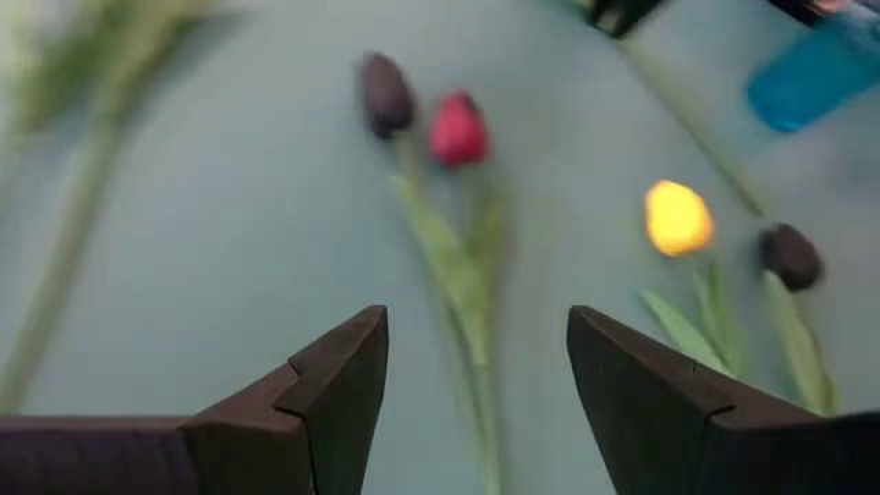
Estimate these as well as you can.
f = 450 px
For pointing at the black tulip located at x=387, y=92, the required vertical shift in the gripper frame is up.
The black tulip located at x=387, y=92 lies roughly 17.7 cm from the fingertips.
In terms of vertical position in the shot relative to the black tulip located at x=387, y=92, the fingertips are further down.
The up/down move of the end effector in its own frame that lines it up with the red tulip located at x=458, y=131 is 3.3 cm up.
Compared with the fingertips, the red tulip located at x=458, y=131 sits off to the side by 0.2 cm to the left.
